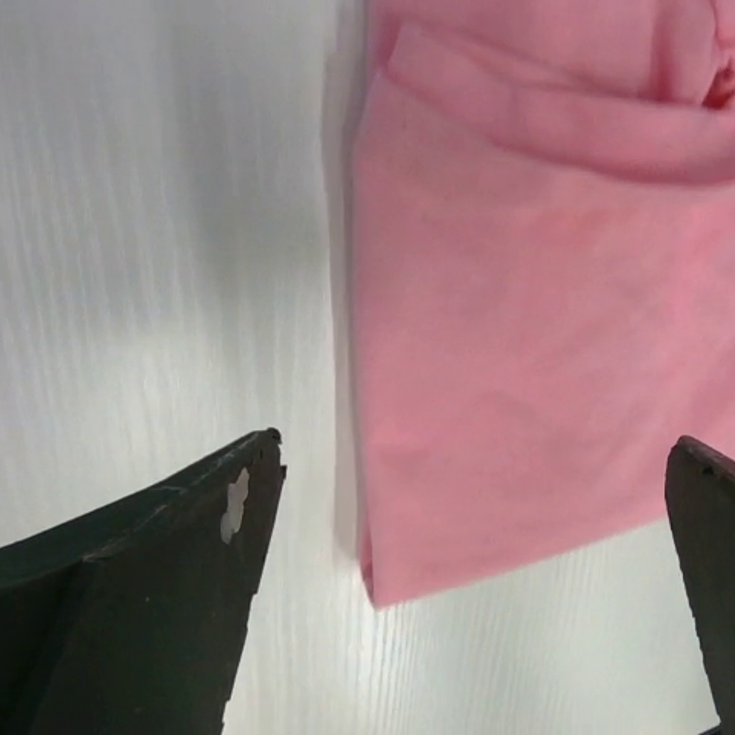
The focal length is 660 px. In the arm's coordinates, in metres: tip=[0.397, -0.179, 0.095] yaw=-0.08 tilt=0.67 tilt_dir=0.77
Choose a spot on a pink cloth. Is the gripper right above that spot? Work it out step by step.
Pink cloth: pixel (625, 161)
Spot straight below the gripper: (357, 348)
Error right in the picture ≈ 0.098 m
Error up in the picture ≈ 0.055 m
Picture right, in the arm's axes = (cos(yaw), sin(yaw)) = (cos(-0.08), sin(-0.08)) = (0.997, -0.080)
Picture up, in the arm's axes = (-sin(yaw), cos(yaw)) = (0.080, 0.997)
Move = error right × picture right + error up × picture up = 0.098 × (0.997, -0.080) + 0.055 × (0.080, 0.997) = (0.102, 0.047) m
New position = tip + move = (0.397, -0.179) + (0.102, 0.047) = (0.499, -0.132) m
Distance to move = √(0.102² + 0.047²) = 0.112 m
Lined up (within 0.02 m)? 0.112 ≥ 0.02, so no
